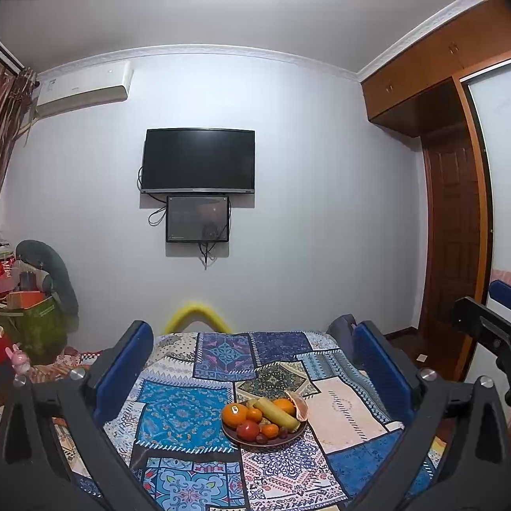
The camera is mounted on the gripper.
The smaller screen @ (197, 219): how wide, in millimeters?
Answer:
397 millimeters
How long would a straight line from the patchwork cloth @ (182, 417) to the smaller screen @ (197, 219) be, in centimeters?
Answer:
115.6 centimeters
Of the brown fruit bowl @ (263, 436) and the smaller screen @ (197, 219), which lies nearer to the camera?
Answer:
The brown fruit bowl
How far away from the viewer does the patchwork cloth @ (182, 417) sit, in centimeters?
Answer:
45.7 centimeters
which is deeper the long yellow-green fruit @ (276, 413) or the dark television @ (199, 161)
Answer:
The dark television
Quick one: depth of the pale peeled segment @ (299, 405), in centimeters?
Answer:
46.8 centimeters
